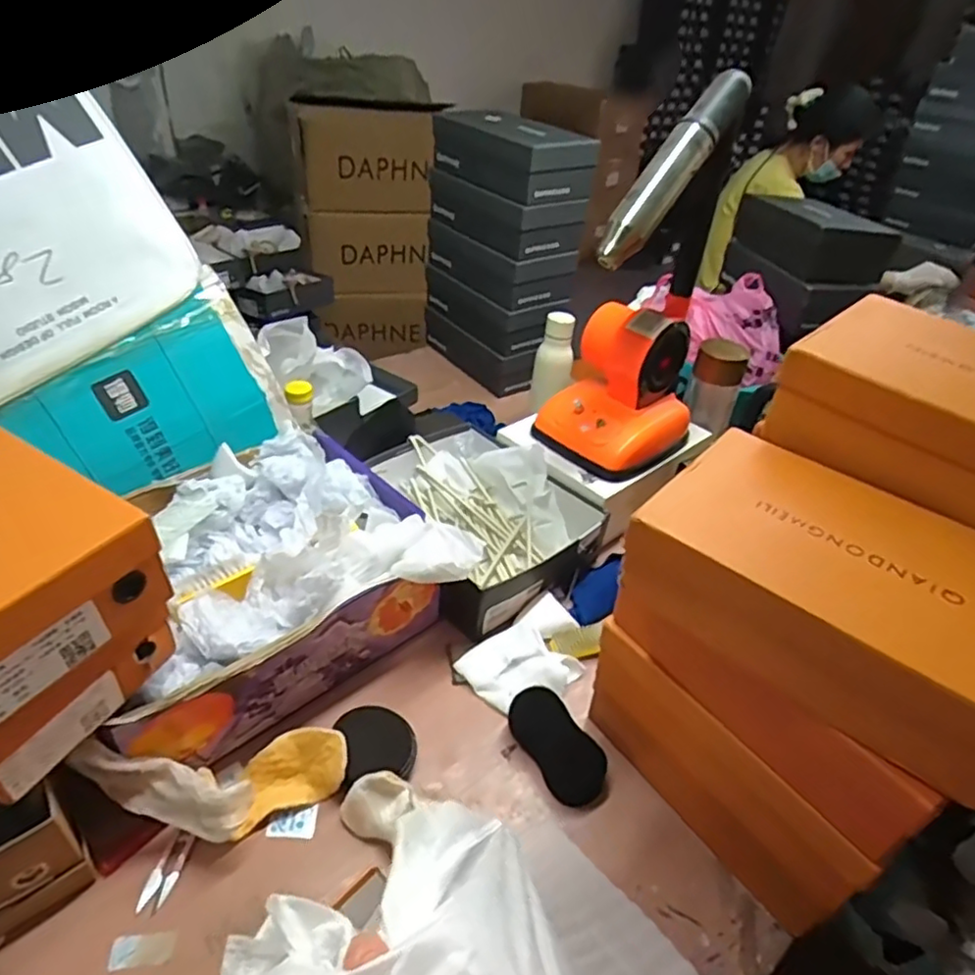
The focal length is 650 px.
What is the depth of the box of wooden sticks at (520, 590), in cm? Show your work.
Edge pixels: (420, 416), (528, 605)
Real size ≈ 32.5 cm
Size in pixels = √((528 - 420)² + (605 - 416)²) = 218 px
Distance from the camera = focal length · real size / size in pixels = 650 · 32.5 / 218 = 96.9 cm
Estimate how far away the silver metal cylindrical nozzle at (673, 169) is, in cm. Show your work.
Edge pixels: (745, 72), (600, 263)
Real size ≈ 29.1 cm
Size in pixels = √((745 - 600)² + (263 - 72)²) = 240 px
Distance from the camera = focal length · real size / size in pixels = 650 · 29.1 / 240 = 78.8 cm
